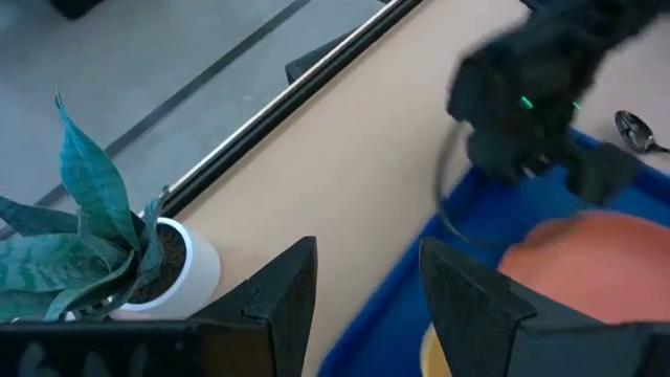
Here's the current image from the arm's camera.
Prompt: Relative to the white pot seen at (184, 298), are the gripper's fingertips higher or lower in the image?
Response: higher

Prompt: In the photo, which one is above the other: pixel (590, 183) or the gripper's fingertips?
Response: pixel (590, 183)

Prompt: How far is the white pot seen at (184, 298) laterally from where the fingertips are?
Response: 19.6cm left

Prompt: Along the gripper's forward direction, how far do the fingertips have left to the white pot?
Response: 24.2cm

